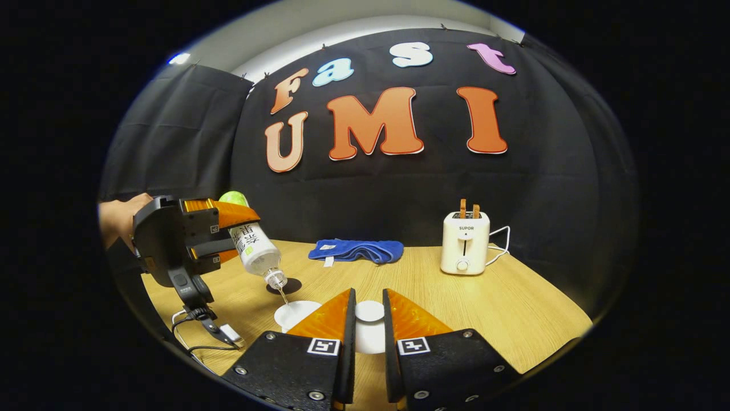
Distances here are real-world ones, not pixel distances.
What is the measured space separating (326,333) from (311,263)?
505 millimetres

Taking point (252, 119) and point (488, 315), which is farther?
point (252, 119)

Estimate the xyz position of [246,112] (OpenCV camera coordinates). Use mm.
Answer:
(-827, -760, 866)

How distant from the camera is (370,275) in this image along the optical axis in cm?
44.5

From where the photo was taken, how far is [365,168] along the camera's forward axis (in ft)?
2.04

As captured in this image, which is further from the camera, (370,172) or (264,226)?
(264,226)

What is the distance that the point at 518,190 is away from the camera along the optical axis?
17.06 inches

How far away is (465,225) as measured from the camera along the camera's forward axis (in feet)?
1.16

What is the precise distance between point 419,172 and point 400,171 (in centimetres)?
6.3

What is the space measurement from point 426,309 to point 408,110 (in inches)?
25.42

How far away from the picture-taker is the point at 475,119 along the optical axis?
0.44 m

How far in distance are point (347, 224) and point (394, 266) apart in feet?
0.90

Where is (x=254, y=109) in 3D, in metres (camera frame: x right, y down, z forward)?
(-0.725, -0.742, 0.834)

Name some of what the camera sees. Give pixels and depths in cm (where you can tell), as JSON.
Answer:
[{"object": "teacup", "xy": [295, 314]}, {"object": "toaster", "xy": [465, 243], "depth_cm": 35.2}, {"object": "blue cloth", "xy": [356, 250], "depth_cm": 56.5}, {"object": "water bottle", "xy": [256, 247]}, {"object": "white lid", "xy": [369, 313], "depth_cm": 11.4}, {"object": "dark round coaster", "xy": [284, 286]}]

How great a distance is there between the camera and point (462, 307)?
248 mm

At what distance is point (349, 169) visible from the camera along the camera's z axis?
0.64 meters

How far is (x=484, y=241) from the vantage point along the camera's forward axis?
335 mm

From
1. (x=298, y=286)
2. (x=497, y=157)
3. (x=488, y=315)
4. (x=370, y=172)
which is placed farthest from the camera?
(x=370, y=172)
